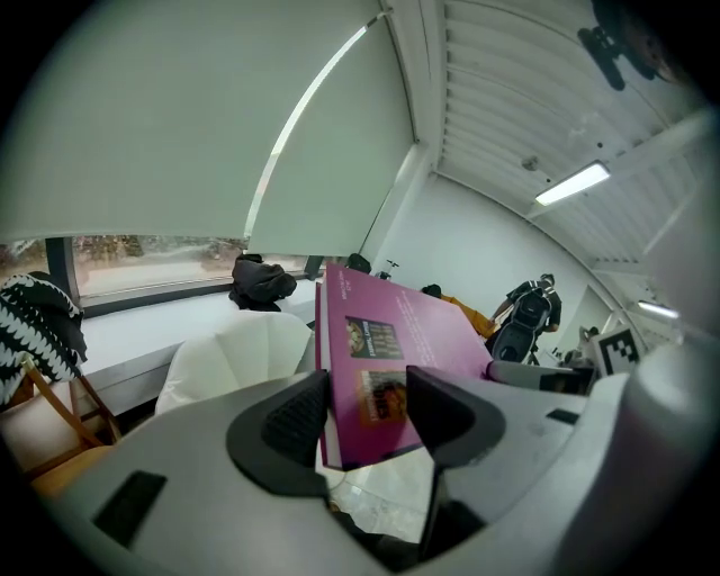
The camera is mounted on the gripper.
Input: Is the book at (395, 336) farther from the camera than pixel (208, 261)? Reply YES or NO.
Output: NO.
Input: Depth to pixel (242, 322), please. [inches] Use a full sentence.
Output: Pixel (242, 322) is at a depth of 26 inches.
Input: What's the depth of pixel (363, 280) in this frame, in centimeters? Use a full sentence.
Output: Measured from the camera, pixel (363, 280) is 14 centimeters away.
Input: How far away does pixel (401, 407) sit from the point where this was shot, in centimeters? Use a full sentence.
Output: The camera is separated from pixel (401, 407) by 9 centimeters.
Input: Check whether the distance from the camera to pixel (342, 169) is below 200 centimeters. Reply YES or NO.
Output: YES.
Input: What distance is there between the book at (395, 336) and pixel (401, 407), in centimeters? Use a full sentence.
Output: distance from the book at (395, 336) to pixel (401, 407) is roughly 5 centimeters
